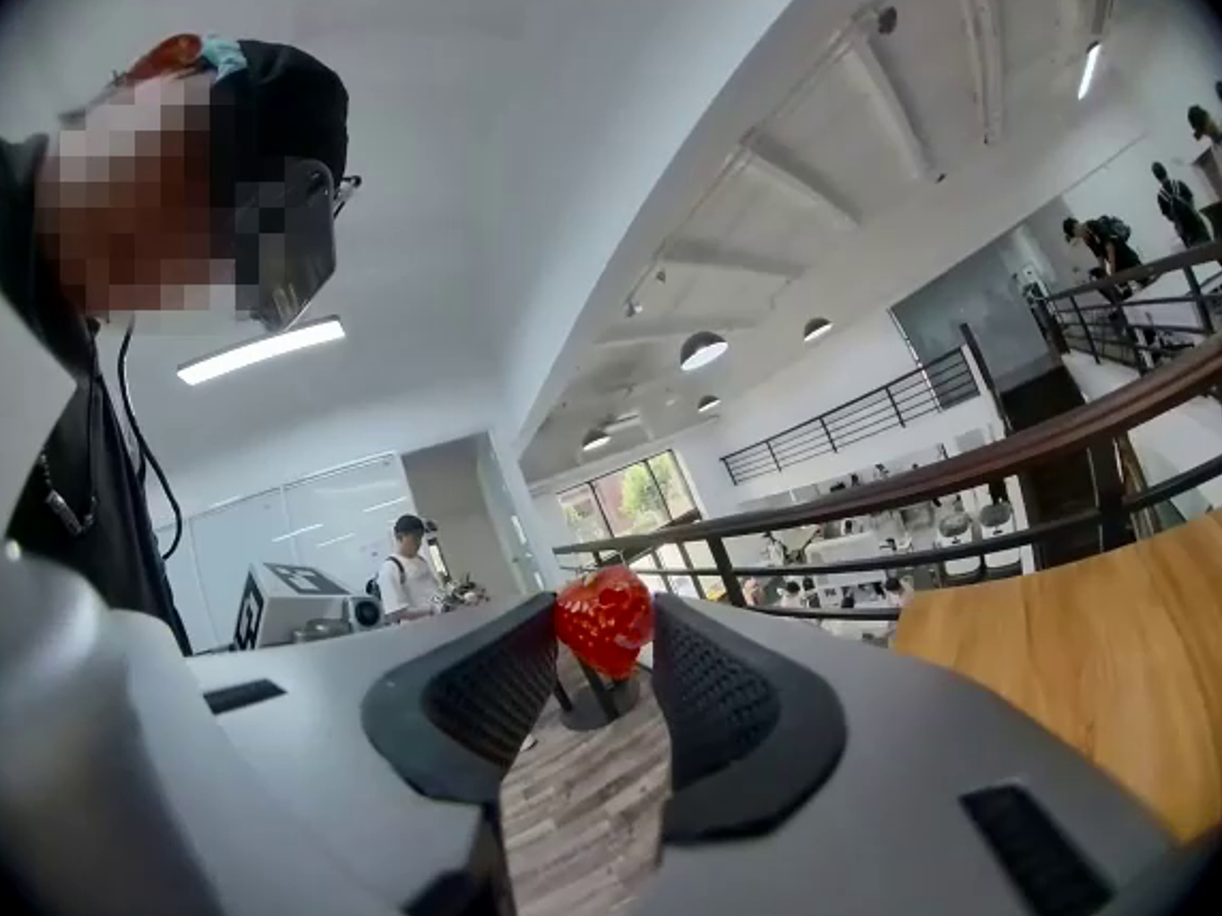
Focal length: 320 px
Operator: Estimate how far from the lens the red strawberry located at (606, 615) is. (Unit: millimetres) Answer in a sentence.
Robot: Seen from the camera, the red strawberry located at (606, 615) lies at a depth of 95 millimetres.
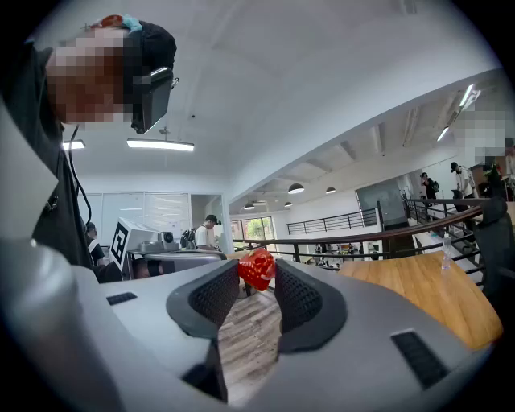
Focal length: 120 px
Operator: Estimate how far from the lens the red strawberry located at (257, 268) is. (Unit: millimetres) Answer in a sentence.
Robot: Seen from the camera, the red strawberry located at (257, 268) lies at a depth of 95 millimetres.
